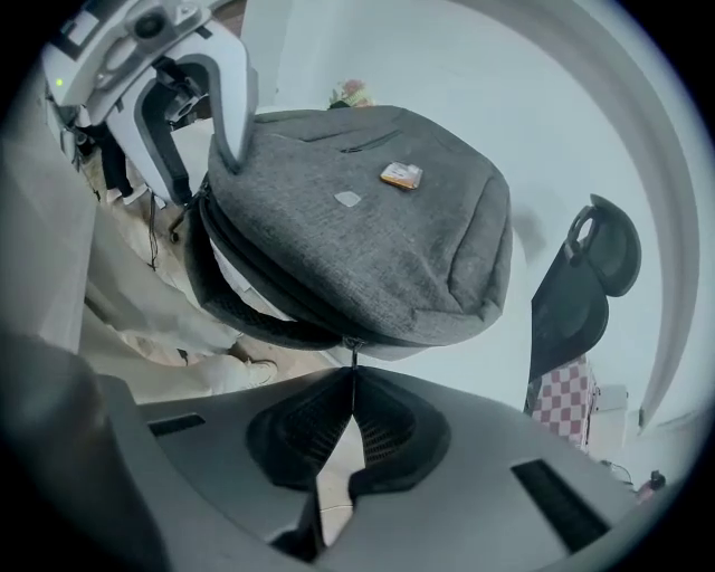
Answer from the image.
1. Estimate depth: the spot at (241, 156). Answer in cm.
About 8.2 cm.
2. Which is the far one, the spot at (406, 379) or the spot at (389, 325)?
The spot at (389, 325).
3. Which has the larger distance to the camera, the spot at (410, 186) or the spot at (244, 241)?
The spot at (410, 186).
4. How far into the scene is the spot at (427, 231), counting from the camera? Answer in cm.
About 14.8 cm.
5. Say the depth of the spot at (398, 329). Answer in cm.
About 10.5 cm.
